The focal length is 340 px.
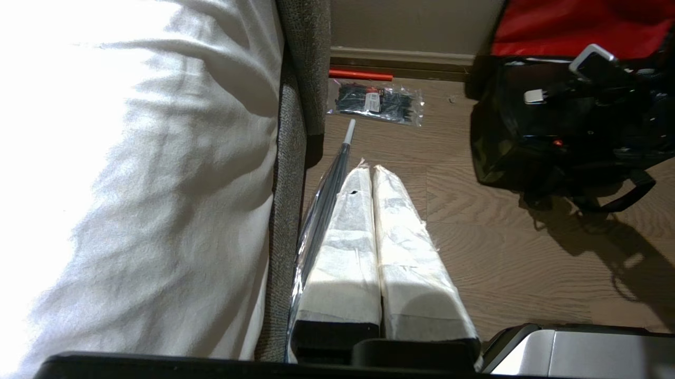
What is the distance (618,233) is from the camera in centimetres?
70.2

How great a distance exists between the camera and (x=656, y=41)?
0.63m

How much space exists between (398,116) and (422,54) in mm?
149

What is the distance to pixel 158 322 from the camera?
16.6cm

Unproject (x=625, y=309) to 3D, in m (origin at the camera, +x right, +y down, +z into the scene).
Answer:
(0.553, 0.218, 0.651)

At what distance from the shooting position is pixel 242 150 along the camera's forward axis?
264 millimetres

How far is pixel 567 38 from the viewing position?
0.66 metres

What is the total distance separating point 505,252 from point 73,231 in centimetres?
71.9

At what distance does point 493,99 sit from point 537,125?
3.90 inches

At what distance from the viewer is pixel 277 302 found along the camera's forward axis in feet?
1.37

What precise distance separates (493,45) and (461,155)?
0.765 feet

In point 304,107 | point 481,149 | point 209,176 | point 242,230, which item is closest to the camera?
point 209,176

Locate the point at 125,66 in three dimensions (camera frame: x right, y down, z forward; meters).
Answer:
(-0.105, -0.064, 0.169)

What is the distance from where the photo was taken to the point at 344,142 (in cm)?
76.8

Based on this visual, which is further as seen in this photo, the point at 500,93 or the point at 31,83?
the point at 500,93

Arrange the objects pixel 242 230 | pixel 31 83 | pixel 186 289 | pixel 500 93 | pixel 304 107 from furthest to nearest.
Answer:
pixel 500 93, pixel 304 107, pixel 242 230, pixel 186 289, pixel 31 83

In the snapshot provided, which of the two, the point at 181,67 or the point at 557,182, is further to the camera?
the point at 557,182

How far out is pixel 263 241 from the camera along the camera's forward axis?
0.32 metres

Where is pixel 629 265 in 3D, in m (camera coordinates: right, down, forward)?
(0.586, 0.139, 0.680)

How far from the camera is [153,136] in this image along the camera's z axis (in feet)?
0.56

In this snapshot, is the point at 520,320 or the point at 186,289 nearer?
the point at 186,289

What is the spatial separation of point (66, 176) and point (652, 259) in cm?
93.3

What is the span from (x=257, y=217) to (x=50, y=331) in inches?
7.79
